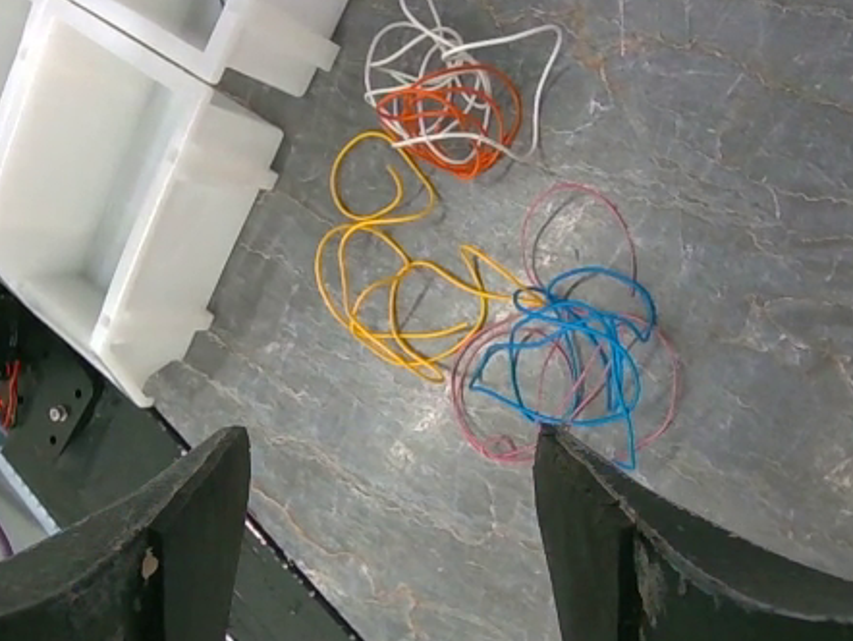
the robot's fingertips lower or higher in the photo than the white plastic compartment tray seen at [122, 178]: lower
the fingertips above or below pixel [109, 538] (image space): above
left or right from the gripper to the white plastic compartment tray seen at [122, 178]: left
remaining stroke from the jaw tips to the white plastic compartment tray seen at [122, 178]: 0.297 meters
